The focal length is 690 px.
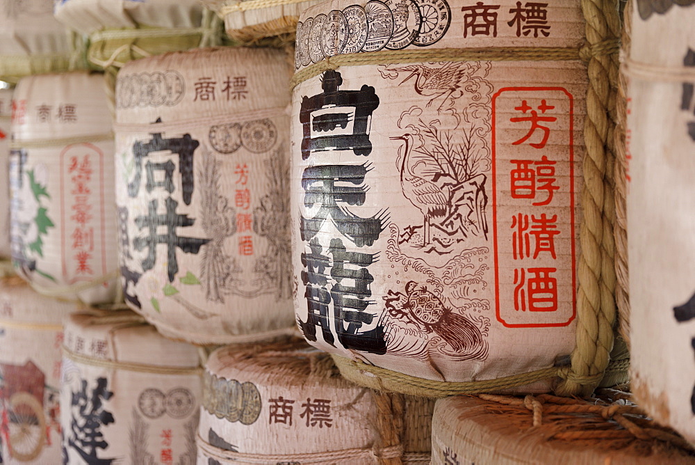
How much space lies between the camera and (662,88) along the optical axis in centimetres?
51

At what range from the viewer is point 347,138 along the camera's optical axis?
0.74 metres

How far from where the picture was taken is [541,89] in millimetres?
692

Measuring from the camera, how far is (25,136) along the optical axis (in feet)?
4.36

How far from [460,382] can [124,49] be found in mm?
805

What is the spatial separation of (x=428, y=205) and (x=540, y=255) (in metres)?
0.12

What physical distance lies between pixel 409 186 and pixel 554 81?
181 millimetres

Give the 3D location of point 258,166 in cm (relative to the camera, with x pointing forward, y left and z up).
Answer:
(101, 13, 10)

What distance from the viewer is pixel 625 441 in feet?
1.98

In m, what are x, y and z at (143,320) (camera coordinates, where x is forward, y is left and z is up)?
(1.28, 0.38, -0.16)

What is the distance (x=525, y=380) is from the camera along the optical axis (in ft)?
2.39

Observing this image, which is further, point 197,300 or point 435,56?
point 197,300

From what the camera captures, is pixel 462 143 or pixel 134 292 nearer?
pixel 462 143

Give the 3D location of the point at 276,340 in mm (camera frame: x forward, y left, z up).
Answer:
(1090, 113, -171)

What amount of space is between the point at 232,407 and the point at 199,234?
258mm

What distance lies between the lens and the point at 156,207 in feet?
3.45

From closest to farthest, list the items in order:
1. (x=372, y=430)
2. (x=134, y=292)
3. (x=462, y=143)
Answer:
(x=462, y=143)
(x=372, y=430)
(x=134, y=292)

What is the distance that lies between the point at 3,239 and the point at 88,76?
0.54 m

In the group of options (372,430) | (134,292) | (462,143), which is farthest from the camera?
(134,292)

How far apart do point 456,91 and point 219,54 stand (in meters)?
0.47

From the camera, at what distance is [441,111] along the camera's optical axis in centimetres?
69

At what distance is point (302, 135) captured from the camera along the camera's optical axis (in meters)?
0.82
